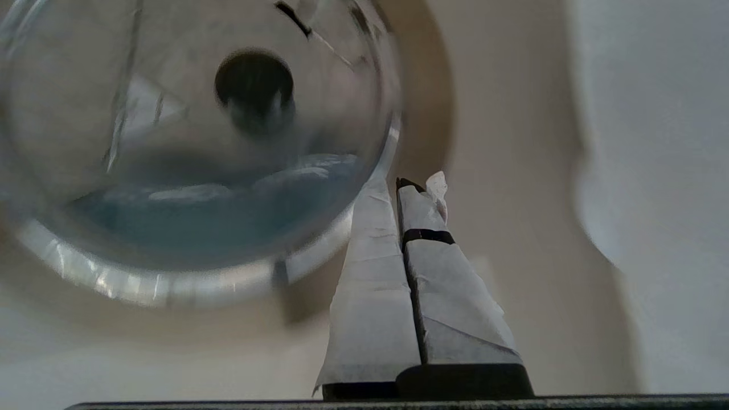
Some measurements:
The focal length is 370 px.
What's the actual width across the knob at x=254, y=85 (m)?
0.05 m
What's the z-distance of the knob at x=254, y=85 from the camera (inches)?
9 in
